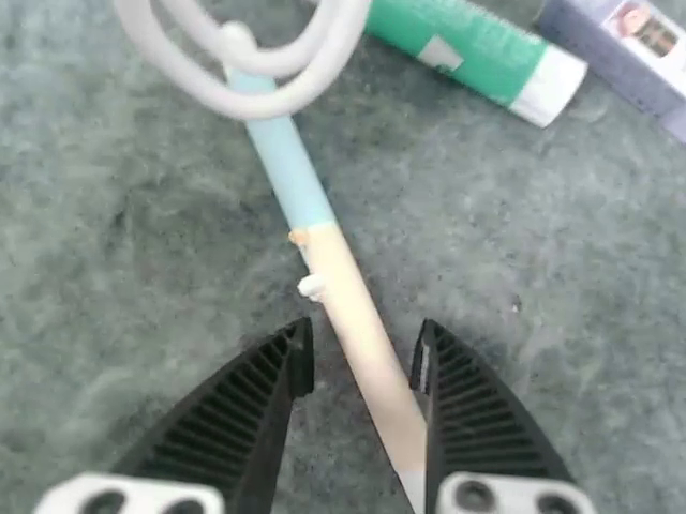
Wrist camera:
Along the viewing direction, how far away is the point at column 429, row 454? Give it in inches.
3.6 inches.

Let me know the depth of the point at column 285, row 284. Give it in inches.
5.3 inches.

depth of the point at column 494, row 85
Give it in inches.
5.3 inches.

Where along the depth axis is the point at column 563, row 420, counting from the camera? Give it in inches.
5.1 inches.

